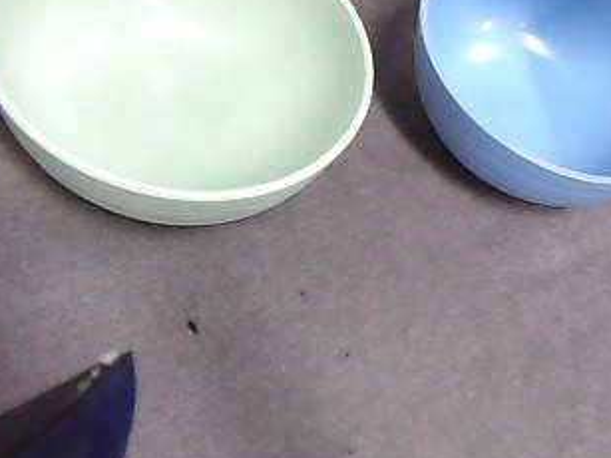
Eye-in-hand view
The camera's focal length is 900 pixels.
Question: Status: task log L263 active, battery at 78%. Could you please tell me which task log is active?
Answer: The active task log is L263.

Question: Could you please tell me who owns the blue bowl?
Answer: I can't tell from the photo.

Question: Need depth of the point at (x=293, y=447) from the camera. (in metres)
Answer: 0.322 m.

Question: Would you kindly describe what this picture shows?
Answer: A pale green bowl and a blue bowl, both partly out of frame, sit on a plain surface with a few small specks, and a dark blue pointed object pokes in at the lower left.

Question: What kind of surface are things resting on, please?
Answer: A plain greyish-brown surface.

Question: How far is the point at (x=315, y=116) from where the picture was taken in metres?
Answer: 0.360 m.

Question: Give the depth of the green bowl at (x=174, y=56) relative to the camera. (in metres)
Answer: 0.387 m.

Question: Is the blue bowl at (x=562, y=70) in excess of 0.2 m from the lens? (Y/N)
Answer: Y.

